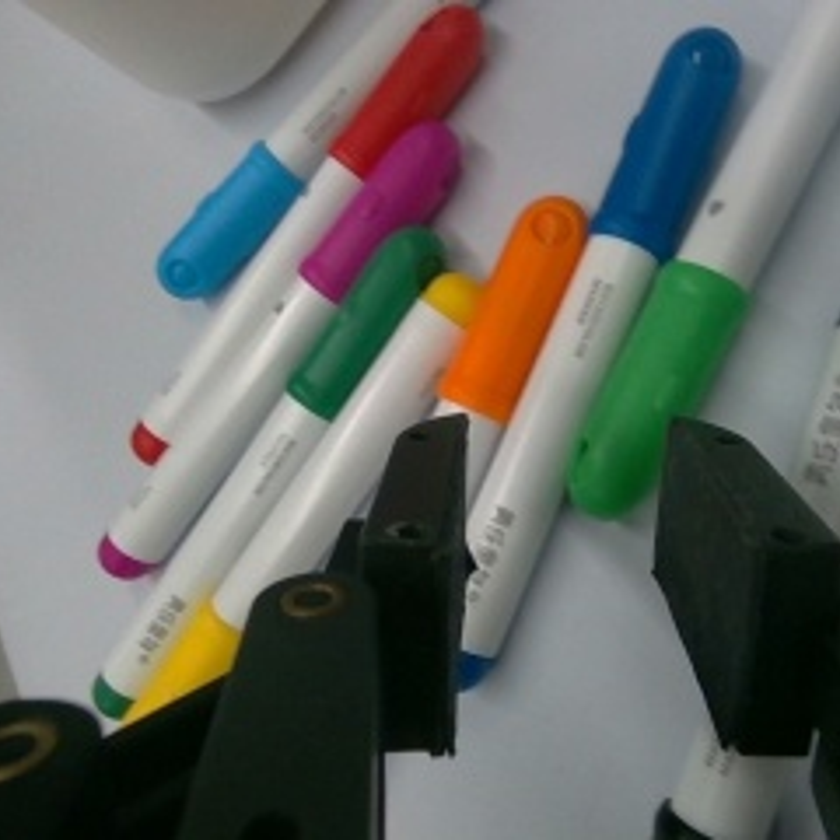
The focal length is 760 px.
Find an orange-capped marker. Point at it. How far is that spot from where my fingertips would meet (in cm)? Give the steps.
Where the fingertips would meet: pixel (549, 464), depth ≈ 11.2 cm
Orange-capped marker: pixel (481, 379), depth ≈ 15.2 cm
Forward = object depth - fingertip depth = 15.2 - 11.2 = 4.0 cm
Right of the fingertips ≈ -1.0 cm
Down from the fingertips ≈ -1.4 cm
Total distance = √(forward² + right² + down²) = √(4.0² + (-1.0)² + (-1.4)²) = 4.4 cm
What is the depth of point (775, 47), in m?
0.15
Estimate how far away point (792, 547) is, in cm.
7.0
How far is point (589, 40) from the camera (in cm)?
17.5
